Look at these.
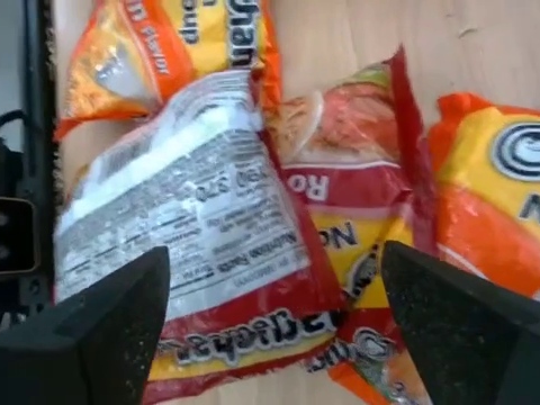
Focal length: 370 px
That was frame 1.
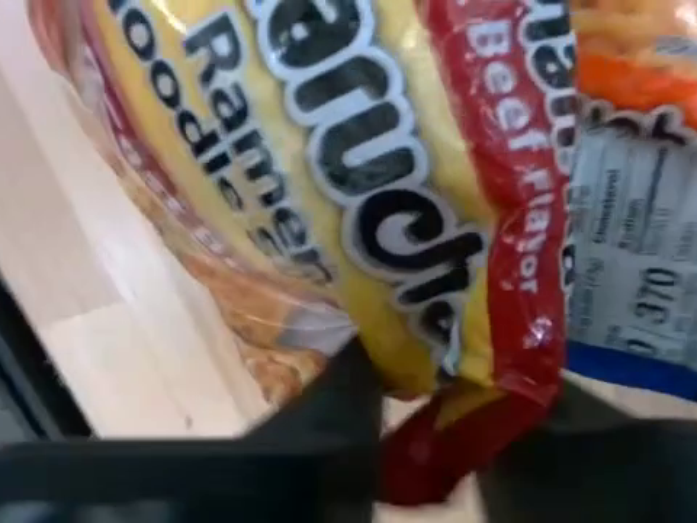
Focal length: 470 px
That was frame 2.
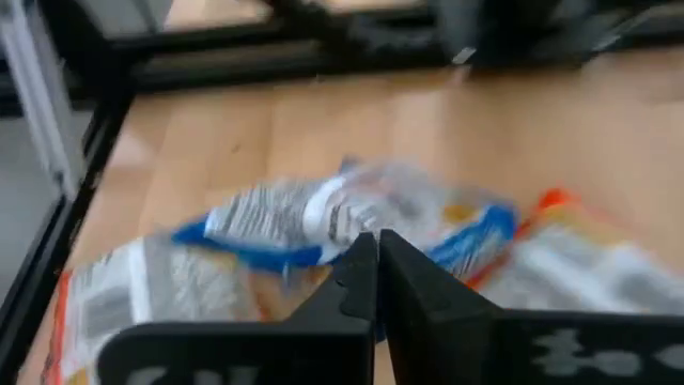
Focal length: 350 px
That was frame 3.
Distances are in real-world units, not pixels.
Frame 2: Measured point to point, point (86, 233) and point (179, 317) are 3.8cm apart.
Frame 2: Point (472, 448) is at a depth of 7.2cm.
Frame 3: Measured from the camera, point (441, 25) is 28.4cm away.
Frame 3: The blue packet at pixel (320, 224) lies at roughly 17.0cm from the camera.
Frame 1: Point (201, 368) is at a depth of 13.0cm.
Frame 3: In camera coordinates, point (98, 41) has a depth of 28.9cm.
